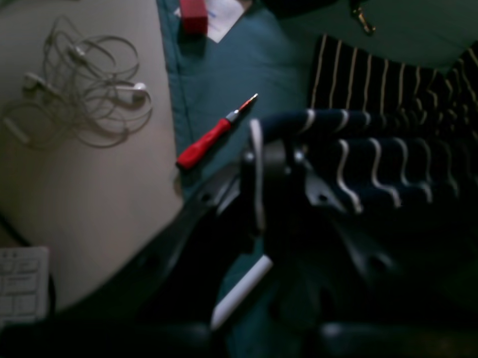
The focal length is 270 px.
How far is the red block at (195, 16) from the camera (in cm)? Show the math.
Actual span ≈ 3.4 cm
Opposite edges: (180, 16), (207, 16)
Span in pixels = 207 - 180 = 27 px
Distance = focal length × actual span / span in pixels = 270 × 3.4 / 27 = 34.0 cm
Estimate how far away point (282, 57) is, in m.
0.390
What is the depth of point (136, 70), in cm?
33.5
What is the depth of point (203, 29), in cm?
36.2
